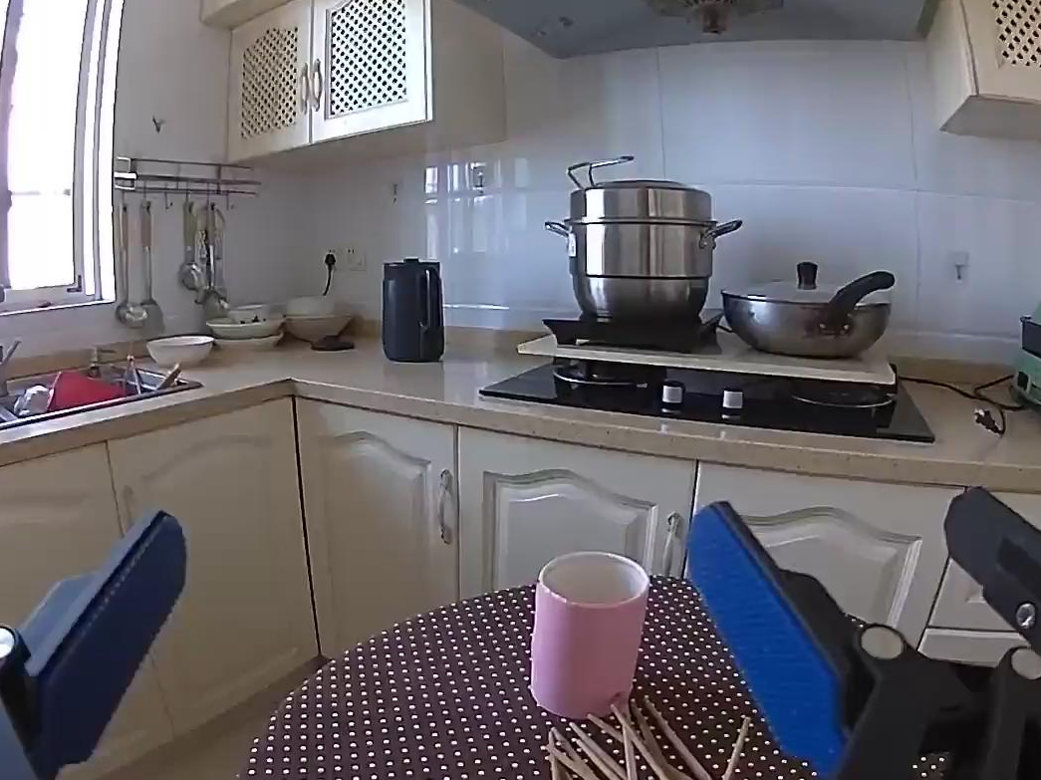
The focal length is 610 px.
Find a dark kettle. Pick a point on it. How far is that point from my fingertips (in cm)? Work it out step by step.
Where the fingertips would meet: at (433, 498), depth: about 13.1 cm
Dark kettle: at (412, 311), depth: about 138.8 cm
Forward = object depth - fingertip depth = 138.8 - 13.1 = 125.7 cm
Right of the fingertips: about -4.9 cm
Down from the fingertips: about -9.7 cm
Straight-line distance = sqrt(forward^2 + right^2 + down^2) = sqrt(125.7^2 + (-4.9)^2 + (-9.7)^2) = 126.2 cm
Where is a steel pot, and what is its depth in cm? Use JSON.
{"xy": [640, 251], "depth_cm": 101.5}
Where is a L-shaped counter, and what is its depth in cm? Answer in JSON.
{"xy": [390, 390], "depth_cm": 112.1}
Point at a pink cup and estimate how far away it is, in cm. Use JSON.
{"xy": [590, 635], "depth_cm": 38.0}
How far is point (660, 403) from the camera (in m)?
0.95
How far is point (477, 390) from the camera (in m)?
1.12
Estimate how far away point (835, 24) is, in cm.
96.1
